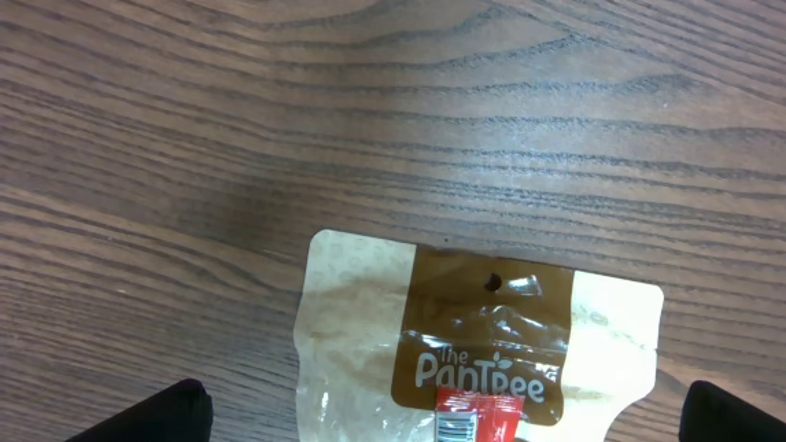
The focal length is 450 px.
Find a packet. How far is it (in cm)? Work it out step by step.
Position in the image: (425, 320)
Opposite edges: (299, 358), (621, 409)
Apparent size = sqrt((621 - 299)^2 + (409 - 358)^2) = 326 px
True size: about 14.1 cm
Depth = focal length * true size / apparent size = 450 * 14.1 / 326 = 19.5 cm
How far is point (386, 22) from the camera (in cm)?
17.3
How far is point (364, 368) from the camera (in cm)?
18.0
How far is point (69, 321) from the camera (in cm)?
18.9
